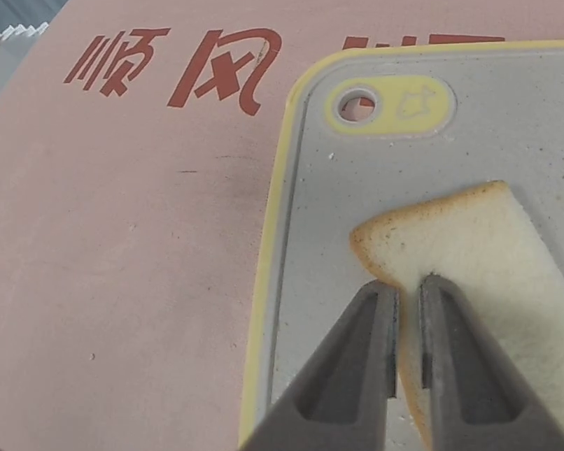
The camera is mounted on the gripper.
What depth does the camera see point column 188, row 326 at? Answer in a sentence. From the lens, point column 188, row 326 is about 0.13 metres away.
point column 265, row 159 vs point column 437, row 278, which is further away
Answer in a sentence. Of point column 265, row 159 and point column 437, row 278, the one sitting further away is point column 265, row 159.
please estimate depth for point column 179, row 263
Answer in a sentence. Point column 179, row 263 is at a depth of 0.13 metres.
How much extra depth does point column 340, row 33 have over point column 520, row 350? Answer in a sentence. The extra depth of point column 340, row 33 over point column 520, row 350 is 0.06 metres.
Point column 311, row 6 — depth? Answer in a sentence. Measured from the camera, point column 311, row 6 is 0.15 metres away.
